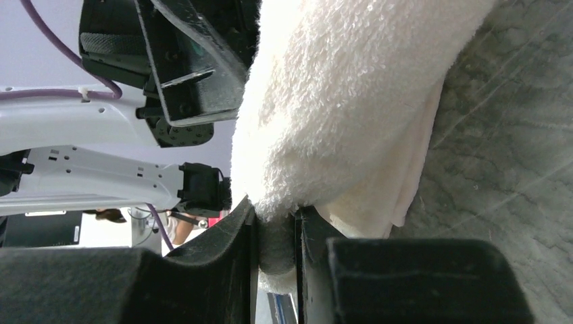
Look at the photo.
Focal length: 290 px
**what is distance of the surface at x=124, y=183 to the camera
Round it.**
Somewhere near 44 centimetres.

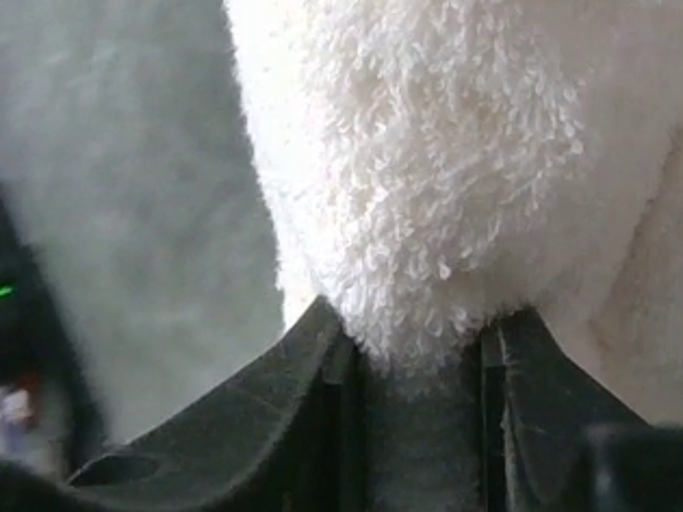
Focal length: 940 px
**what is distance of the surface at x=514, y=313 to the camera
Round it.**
Somewhere near 12 centimetres.

